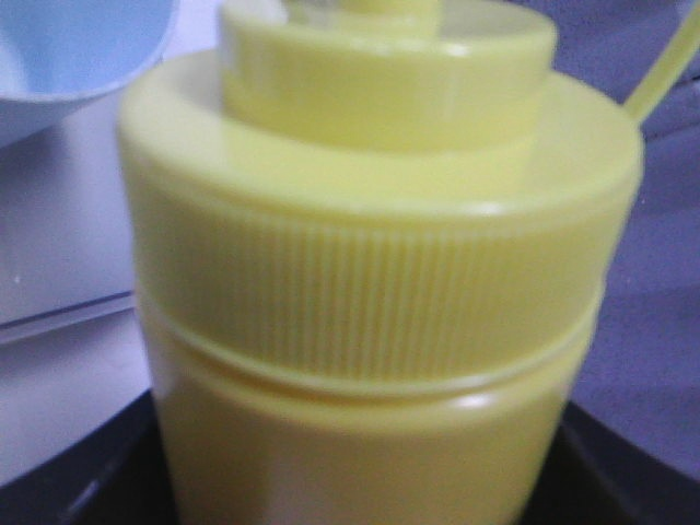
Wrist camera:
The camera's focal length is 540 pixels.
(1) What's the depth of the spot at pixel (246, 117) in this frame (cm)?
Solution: 6.6 cm.
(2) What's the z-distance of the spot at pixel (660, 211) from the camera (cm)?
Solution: 49.9 cm.
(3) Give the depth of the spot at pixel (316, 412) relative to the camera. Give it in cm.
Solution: 5.6 cm.
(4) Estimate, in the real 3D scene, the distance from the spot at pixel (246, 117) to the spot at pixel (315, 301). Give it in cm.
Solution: 2.8 cm.
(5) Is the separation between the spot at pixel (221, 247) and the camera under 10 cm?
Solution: Yep.
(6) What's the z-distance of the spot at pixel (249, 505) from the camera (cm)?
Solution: 6.9 cm.
